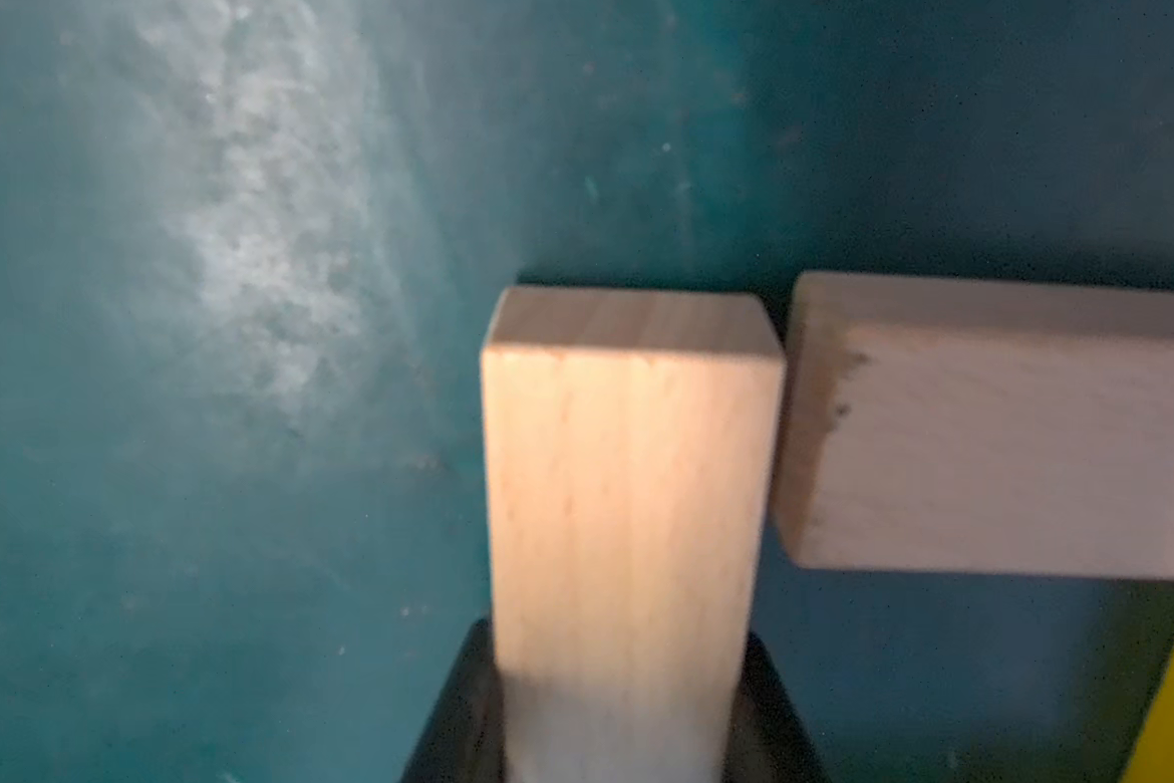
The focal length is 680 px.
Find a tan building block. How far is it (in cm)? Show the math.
Pixel: (622, 494)
Endpoints: (492, 598), (749, 612)
Apparent span = √((749 − 492)² + (612 − 598)²) = 257 px
Actual span ≈ 2.7 cm
Distance from the camera = focal length × actual span / apparent span = 680 × 2.7 / 257 = 7.1 cm
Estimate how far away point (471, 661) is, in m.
0.08
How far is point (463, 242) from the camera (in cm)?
7.9
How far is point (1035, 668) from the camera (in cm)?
10.5
